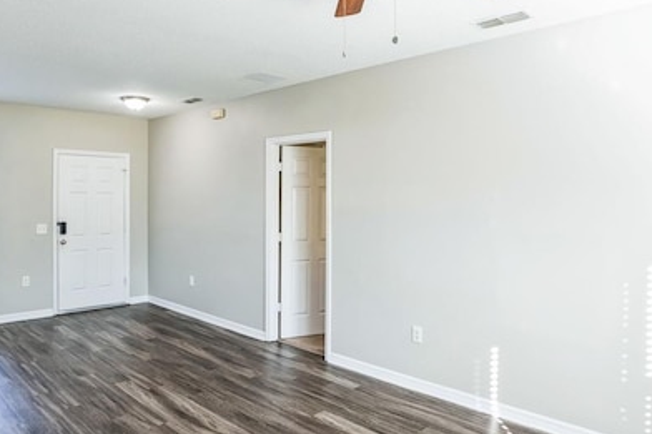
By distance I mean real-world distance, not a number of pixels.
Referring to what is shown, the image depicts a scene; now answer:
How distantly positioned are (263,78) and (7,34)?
83.9 inches

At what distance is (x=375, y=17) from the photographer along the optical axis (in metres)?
3.00

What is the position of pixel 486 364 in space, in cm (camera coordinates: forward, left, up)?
(362, -109, -101)

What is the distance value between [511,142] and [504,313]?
1160 mm

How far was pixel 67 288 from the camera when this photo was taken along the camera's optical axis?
6.10 metres

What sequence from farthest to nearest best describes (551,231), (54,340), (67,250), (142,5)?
(67,250)
(54,340)
(551,231)
(142,5)

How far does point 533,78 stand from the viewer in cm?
333

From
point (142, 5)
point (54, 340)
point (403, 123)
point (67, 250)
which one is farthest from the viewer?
point (67, 250)

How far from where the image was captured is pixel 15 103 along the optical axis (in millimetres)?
5518

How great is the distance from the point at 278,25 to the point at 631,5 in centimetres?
207

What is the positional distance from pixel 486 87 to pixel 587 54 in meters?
0.64

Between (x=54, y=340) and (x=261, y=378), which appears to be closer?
(x=261, y=378)

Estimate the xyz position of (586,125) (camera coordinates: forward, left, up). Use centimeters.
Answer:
(315, -158, 57)

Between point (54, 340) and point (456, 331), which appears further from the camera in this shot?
point (54, 340)

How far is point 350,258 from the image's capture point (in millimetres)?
4431

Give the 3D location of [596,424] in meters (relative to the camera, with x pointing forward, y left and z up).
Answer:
(3.20, -1.59, -1.23)

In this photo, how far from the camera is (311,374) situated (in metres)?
4.30

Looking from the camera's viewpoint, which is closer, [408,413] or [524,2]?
[524,2]

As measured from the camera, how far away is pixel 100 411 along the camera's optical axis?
11.3ft

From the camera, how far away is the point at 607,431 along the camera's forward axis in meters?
3.16

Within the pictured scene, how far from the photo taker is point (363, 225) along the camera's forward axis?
432 centimetres

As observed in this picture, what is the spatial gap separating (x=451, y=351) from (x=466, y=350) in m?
0.12

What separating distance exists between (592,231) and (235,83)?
3264 millimetres
